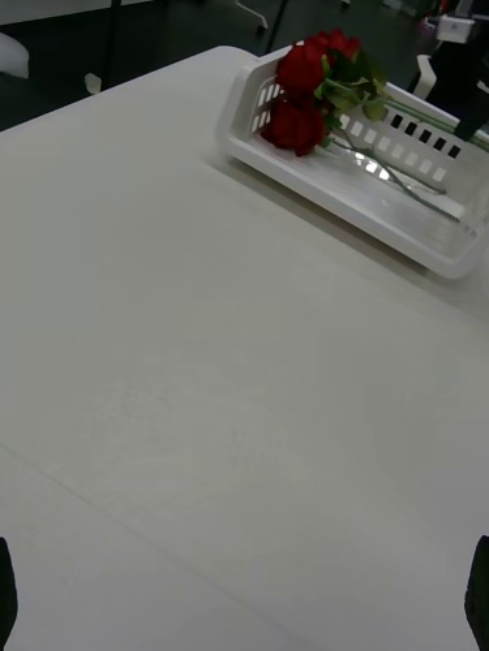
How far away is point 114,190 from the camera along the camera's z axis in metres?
0.561

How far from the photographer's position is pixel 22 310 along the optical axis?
418 mm

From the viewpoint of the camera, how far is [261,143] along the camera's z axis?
0.714m

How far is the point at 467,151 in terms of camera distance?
0.758m

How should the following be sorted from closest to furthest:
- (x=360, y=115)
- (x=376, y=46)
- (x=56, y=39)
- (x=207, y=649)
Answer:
1. (x=207, y=649)
2. (x=360, y=115)
3. (x=56, y=39)
4. (x=376, y=46)

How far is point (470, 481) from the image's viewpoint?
17.50 inches

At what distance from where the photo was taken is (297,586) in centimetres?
34.2

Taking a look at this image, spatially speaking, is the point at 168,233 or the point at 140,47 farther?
the point at 140,47

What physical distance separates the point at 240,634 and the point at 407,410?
0.247 m

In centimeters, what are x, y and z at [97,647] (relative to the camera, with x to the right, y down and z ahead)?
(-8.1, 17.8, 28.7)

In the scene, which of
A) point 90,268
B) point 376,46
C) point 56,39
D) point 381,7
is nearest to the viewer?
point 90,268

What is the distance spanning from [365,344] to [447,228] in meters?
0.313

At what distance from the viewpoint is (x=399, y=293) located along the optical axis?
1.959ft

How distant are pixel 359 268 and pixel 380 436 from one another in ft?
0.749

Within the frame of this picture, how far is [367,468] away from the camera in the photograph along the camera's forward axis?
0.420 meters

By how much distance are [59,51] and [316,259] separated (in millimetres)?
2271

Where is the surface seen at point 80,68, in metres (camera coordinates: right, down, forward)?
(-0.742, -1.166, 2.241)

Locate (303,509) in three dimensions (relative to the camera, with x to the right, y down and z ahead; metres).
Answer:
(0.043, 0.134, 0.379)

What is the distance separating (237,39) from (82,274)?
10.485 ft

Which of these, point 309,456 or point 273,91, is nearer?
point 309,456

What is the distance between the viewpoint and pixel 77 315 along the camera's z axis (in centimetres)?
43.2

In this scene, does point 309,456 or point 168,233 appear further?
point 168,233

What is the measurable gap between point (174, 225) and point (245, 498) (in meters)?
0.303
